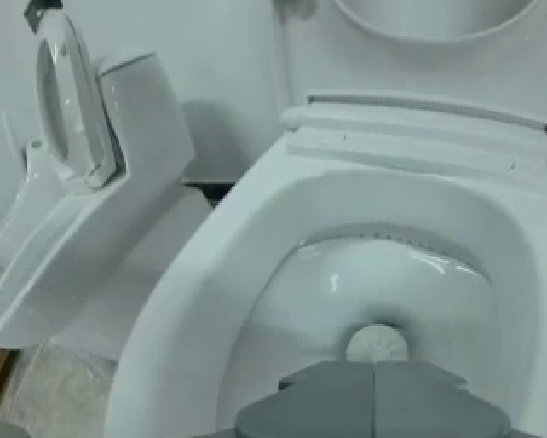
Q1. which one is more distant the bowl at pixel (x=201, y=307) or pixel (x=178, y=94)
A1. pixel (x=178, y=94)

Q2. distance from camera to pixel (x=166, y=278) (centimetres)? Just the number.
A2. 24.0

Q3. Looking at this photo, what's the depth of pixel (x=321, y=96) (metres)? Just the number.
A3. 0.341

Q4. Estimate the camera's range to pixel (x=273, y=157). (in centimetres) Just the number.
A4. 34.5

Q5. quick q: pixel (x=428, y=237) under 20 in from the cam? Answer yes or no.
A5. Yes.

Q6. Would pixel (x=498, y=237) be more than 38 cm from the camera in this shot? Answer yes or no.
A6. No.

